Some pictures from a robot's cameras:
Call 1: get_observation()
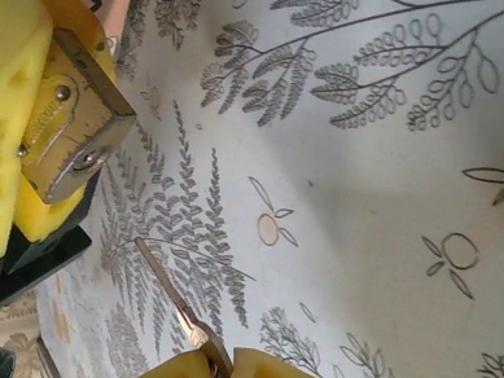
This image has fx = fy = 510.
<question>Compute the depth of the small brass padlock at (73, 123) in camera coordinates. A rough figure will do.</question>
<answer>Looks like 10 cm.</answer>
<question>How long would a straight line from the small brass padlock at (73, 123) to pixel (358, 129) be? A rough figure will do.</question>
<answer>Around 6 cm.</answer>
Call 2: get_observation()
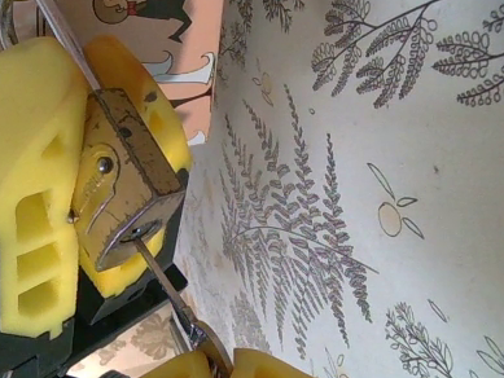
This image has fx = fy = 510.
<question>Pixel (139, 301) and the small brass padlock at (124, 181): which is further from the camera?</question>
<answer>Pixel (139, 301) is more distant.</answer>
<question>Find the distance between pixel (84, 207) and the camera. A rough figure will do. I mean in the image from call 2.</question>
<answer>Looks like 10 cm.</answer>
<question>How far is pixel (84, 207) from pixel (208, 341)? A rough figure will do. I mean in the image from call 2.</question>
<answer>Straight line: 4 cm.</answer>
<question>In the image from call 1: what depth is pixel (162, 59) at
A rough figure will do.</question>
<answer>Roughly 16 cm.</answer>
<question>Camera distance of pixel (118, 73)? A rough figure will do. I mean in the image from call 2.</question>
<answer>About 10 cm.</answer>
